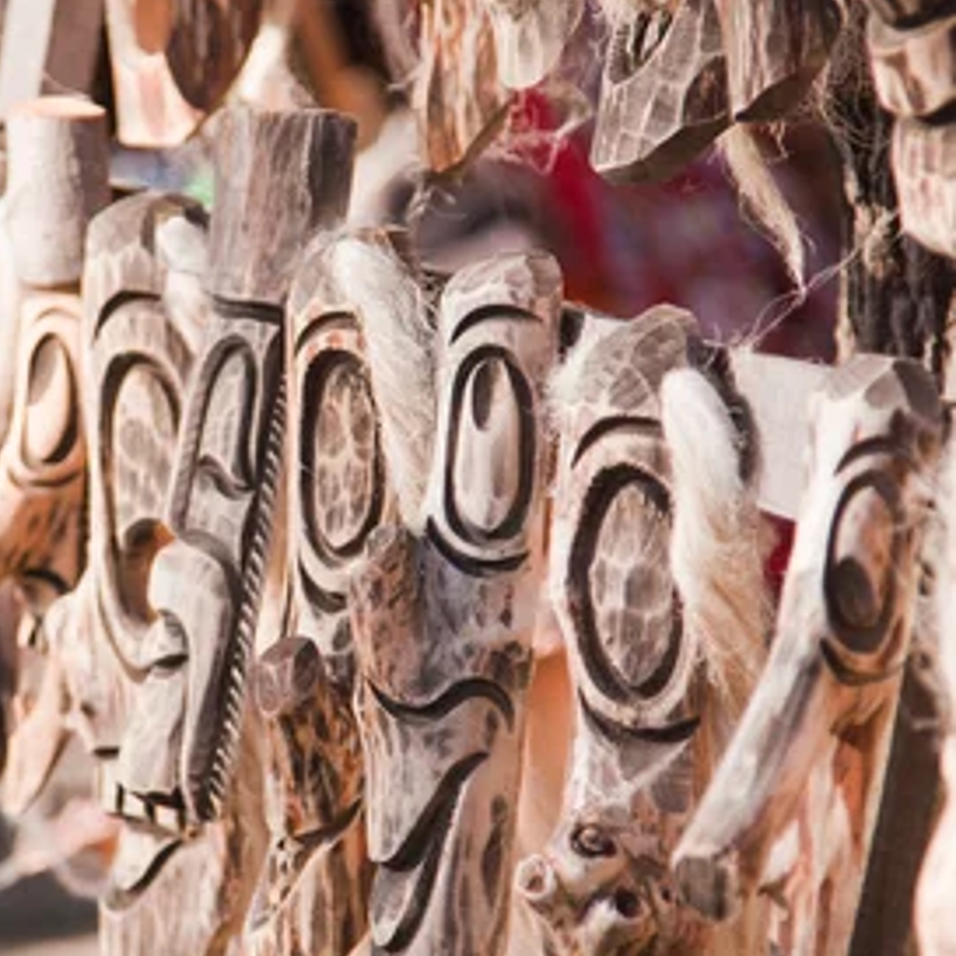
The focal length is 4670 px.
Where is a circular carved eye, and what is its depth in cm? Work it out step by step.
Position in the image: (625, 586)
Endpoints: (621, 467), (632, 702)
Size in pixels = sqrt((632 - 621)^2 + (702 - 467)^2) = 235 px
Actual size: about 7.2 cm
Distance = focal length * actual size / size in pixels = 4670 * 7.2 / 235 = 143.1 cm
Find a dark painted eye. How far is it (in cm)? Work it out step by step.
Position in the image: (863, 562)
Endpoints: (856, 649), (870, 474)
Size in pixels = sqrt((870 - 856)^2 + (649 - 474)^2) = 176 px
Actual size: about 4.9 cm
Distance = focal length * actual size / size in pixels = 4670 * 4.9 / 176 = 130.0 cm
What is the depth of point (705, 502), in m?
1.39
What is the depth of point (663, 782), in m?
1.41
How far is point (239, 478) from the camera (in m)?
1.65
